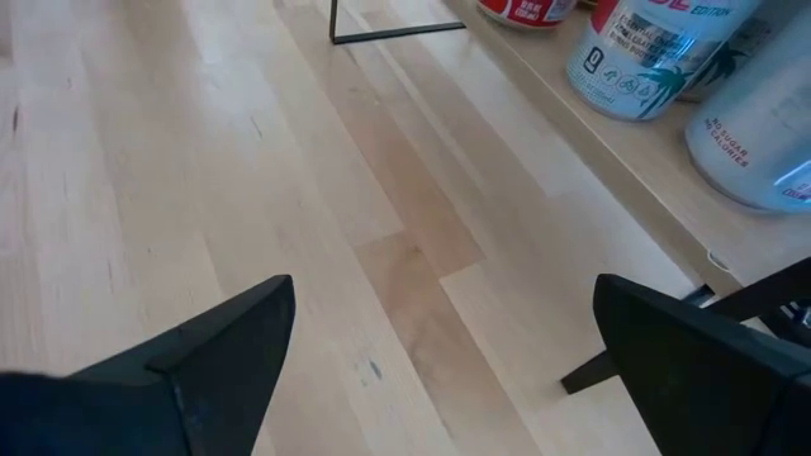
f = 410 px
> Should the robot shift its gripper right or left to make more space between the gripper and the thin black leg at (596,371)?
left
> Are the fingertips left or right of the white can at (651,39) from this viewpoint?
left
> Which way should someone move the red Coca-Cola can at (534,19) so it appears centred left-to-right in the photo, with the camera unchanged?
left
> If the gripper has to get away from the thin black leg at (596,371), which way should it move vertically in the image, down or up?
up
